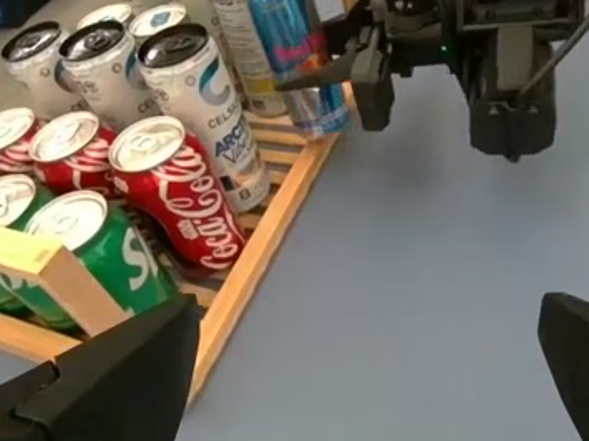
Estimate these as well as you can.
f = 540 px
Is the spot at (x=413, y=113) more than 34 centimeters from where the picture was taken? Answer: yes
